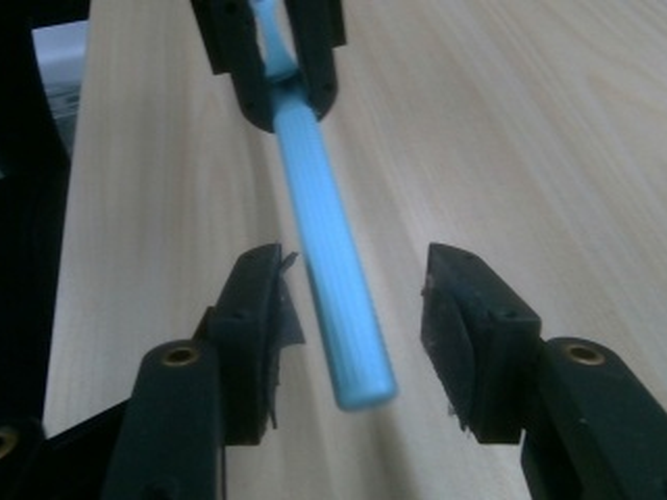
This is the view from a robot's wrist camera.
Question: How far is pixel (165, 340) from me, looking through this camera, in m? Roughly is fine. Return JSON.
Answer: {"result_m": 0.15}

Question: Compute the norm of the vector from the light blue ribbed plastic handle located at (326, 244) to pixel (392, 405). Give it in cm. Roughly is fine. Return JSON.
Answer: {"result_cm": 6}

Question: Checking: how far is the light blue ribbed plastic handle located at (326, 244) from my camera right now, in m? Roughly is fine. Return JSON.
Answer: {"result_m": 0.11}

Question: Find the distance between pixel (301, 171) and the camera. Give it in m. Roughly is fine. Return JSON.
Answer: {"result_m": 0.12}

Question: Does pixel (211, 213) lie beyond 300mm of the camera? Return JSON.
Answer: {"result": false}

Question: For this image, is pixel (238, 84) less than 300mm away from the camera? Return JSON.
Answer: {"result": true}

